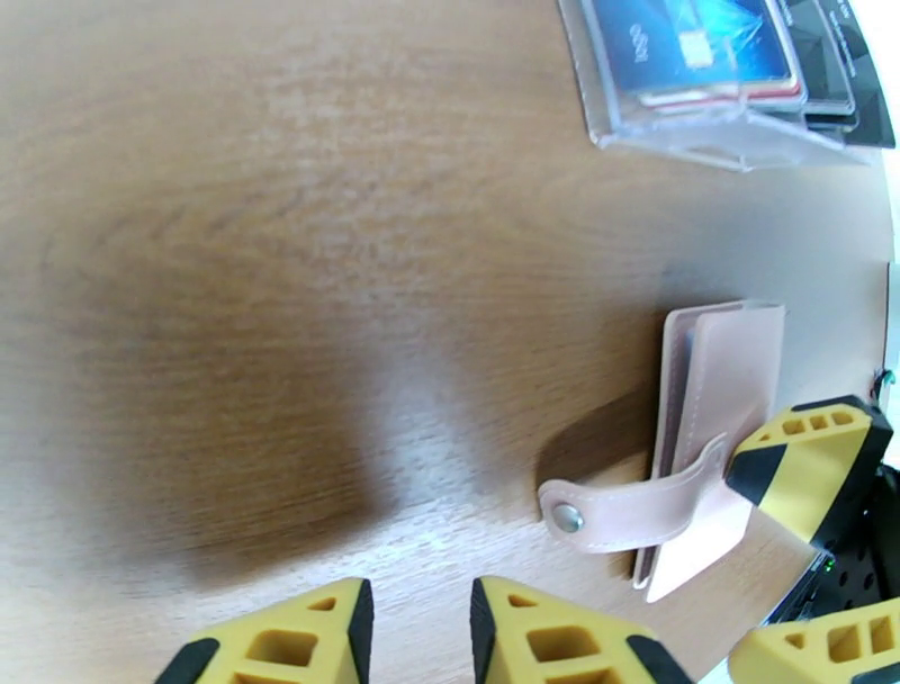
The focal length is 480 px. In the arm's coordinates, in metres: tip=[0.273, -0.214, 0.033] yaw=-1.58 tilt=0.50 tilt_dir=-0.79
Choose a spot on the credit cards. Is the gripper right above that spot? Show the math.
Credit cards: pixel (699, 44)
Going straight down, the gripper lands at: (403, 533)
Offset right in the image ≈ 0.070 m
Offset up in the image ≈ 0.131 m
Image right, in the arm's axes = (cos(yaw), sin(yaw)) = (cos(-1.58), sin(-1.58)) = (-0.009, -1.000)
Image up, in the arm's axes = (-sin(yaw), cos(yaw)) = (1.000, -0.009)
Move = offset right * image right + offset up * image up = 0.070 * (-0.009, -1.000) + 0.131 * (1.000, -0.009) = (0.130, -0.071) m
Goal = tip + move = (0.273, -0.214) + (0.130, -0.071) = (0.403, -0.285) m
Distance to move = sqrt(0.130^2 + (-0.071)^2) = 0.148 m
Lined up (within 0.02 m)? 0.148 >= 0.02, so no
